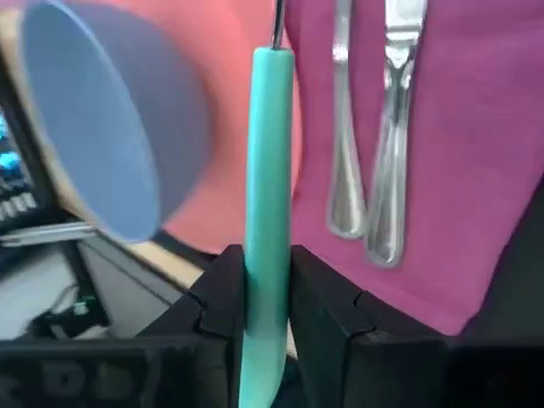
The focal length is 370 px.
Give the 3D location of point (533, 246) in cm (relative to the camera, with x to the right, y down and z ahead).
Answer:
(10.1, 1.6, 15.2)

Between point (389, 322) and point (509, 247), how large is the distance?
118mm

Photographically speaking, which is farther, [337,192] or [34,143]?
[34,143]

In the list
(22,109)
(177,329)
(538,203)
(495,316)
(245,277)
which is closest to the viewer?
(177,329)

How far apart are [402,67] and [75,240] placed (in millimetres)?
664

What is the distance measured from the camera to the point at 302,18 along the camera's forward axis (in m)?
0.170

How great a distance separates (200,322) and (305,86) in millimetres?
149

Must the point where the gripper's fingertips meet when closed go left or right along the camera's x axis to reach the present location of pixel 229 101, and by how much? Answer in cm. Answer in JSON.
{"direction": "left", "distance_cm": 2.6}

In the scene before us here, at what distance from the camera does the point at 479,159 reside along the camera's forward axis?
0.491ft

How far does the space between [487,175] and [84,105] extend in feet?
0.845

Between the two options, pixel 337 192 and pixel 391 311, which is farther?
pixel 337 192

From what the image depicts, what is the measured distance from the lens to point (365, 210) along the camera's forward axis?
19.4 centimetres

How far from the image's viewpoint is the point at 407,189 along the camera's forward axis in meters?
0.175

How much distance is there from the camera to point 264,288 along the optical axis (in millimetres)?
89

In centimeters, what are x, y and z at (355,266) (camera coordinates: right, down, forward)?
(4.7, 3.6, 21.7)

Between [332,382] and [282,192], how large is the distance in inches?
1.61

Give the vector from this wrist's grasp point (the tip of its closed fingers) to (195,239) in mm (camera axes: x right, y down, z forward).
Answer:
(-66, 12, 204)

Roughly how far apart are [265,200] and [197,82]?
6.69 inches

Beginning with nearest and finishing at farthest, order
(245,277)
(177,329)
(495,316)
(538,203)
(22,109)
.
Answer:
(177,329) < (245,277) < (538,203) < (495,316) < (22,109)

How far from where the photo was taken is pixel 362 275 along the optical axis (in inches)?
8.51

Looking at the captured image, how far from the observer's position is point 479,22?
0.129 m

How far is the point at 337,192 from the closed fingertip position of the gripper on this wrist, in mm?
100

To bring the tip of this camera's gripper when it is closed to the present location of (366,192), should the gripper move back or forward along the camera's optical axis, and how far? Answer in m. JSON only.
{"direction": "forward", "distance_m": 0.081}

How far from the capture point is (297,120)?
19.8cm

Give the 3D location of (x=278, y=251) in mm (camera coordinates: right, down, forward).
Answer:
(1, 11, 88)

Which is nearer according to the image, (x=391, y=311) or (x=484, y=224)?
(x=391, y=311)

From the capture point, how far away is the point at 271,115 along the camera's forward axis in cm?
8.4
